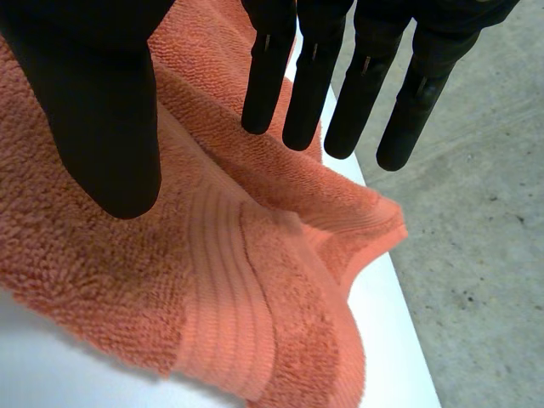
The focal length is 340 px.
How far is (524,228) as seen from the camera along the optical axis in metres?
0.41

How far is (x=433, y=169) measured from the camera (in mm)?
493

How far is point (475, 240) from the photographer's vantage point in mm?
435

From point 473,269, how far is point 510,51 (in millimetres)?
319

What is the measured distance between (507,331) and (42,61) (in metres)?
0.49

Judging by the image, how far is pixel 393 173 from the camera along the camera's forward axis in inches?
20.73

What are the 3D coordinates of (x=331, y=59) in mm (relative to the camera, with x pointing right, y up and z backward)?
(26, 58, -136)

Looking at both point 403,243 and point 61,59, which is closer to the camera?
point 61,59

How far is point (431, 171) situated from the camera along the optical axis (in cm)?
49.4

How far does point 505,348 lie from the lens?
1.269 feet

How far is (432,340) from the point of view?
1.412 ft

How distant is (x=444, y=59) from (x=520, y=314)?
0.41 meters

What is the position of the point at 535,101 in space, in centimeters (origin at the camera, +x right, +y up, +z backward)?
(35.4, 13.3, -44.2)

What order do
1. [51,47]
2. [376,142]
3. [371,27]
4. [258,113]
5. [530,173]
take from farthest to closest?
1. [376,142]
2. [530,173]
3. [258,113]
4. [371,27]
5. [51,47]

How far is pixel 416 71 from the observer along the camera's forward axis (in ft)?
0.40

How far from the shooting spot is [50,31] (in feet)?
0.17

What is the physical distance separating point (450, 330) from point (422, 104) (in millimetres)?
396

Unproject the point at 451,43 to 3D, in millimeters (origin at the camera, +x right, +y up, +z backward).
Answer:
(58, 50, -105)

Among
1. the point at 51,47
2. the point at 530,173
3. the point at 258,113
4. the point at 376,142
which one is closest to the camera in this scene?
the point at 51,47

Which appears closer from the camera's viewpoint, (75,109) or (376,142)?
(75,109)

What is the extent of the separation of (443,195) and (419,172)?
5.0cm

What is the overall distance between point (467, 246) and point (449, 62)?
1.303 ft

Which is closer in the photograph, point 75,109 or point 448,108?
point 75,109
